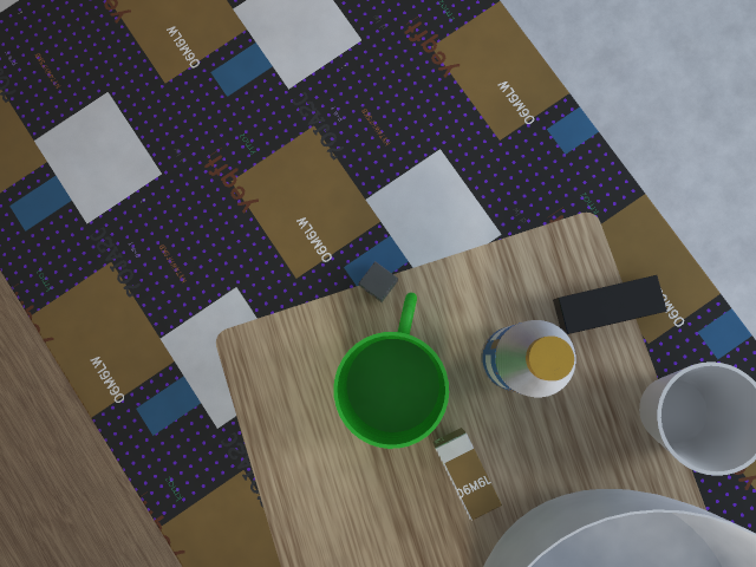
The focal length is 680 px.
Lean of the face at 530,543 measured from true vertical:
1 deg
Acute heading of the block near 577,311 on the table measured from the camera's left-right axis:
13 deg
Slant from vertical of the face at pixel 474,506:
90 deg
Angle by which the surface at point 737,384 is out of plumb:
10 deg
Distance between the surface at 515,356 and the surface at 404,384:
157 millimeters
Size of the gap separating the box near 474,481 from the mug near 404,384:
17 millimeters
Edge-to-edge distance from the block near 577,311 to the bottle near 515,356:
21 millimeters
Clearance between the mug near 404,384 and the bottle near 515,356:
38 millimeters
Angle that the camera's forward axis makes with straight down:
7 deg
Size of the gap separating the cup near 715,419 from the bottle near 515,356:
78 millimeters
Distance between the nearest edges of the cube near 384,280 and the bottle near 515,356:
97 millimeters
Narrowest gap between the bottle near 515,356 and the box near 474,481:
49 millimeters
